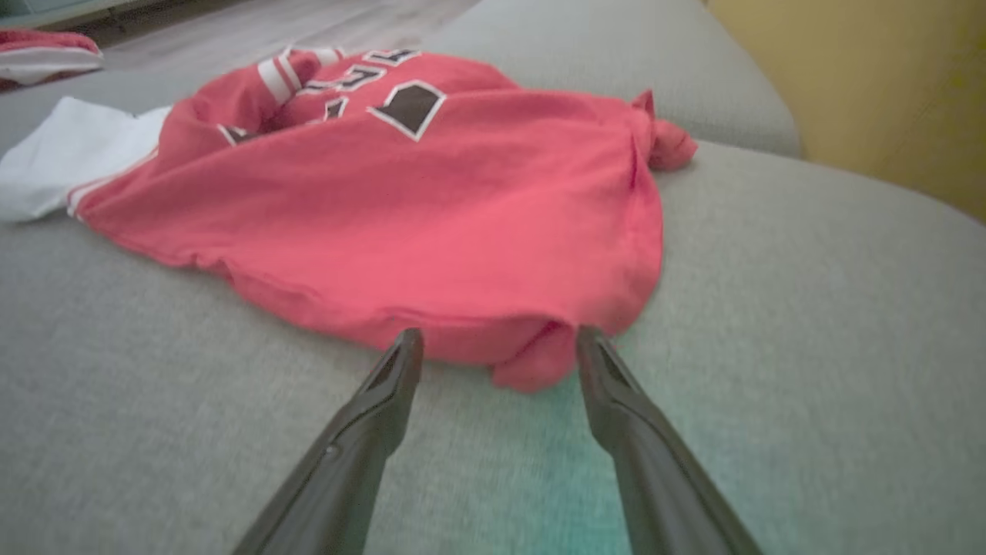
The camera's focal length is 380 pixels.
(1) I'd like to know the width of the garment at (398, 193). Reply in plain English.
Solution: 240 mm or so.
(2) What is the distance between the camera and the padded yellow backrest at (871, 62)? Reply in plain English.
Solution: 394 mm.
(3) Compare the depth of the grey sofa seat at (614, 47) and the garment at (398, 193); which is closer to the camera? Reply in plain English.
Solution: Should be the garment.
